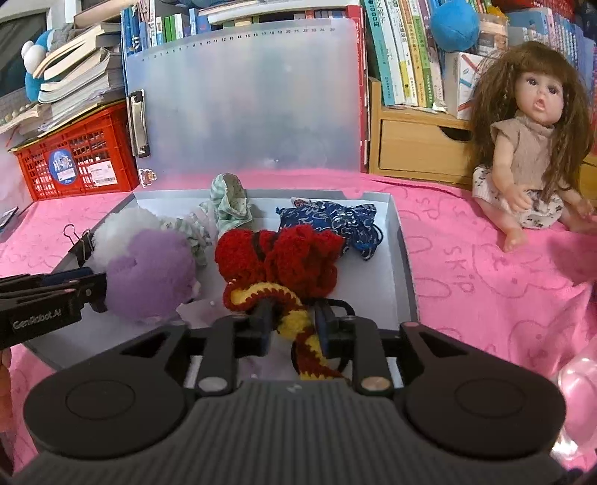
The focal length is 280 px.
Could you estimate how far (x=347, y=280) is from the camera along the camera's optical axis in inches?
8.47

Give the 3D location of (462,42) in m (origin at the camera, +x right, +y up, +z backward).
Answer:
(0.220, 0.257, -0.248)

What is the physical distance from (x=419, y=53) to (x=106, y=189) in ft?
1.859

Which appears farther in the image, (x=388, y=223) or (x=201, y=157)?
(x=201, y=157)

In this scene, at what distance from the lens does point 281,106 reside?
33.0cm

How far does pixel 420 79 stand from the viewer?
13.37 inches

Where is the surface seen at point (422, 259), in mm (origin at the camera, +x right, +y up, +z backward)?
(114, -20, -231)

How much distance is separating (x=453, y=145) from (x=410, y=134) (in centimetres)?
6.4

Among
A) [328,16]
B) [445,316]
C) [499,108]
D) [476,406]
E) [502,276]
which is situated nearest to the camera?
[476,406]

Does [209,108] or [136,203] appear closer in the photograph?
[136,203]

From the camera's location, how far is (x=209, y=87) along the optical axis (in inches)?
12.65

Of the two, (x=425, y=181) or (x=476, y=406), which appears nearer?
(x=476, y=406)

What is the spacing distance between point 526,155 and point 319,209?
25.7cm

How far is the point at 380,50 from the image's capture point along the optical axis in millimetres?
312

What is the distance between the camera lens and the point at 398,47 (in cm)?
32.0

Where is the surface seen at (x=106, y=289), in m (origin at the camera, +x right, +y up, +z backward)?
(-0.138, -0.037, -0.166)

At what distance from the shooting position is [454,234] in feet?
0.832

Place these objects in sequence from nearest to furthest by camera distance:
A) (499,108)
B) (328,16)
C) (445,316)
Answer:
1. (445,316)
2. (499,108)
3. (328,16)

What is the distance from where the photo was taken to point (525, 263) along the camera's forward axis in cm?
20.8

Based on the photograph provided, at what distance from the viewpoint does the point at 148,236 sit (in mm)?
204

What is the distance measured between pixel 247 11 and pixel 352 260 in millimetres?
349

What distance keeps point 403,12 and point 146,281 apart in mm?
456

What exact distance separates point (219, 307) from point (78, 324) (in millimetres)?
140
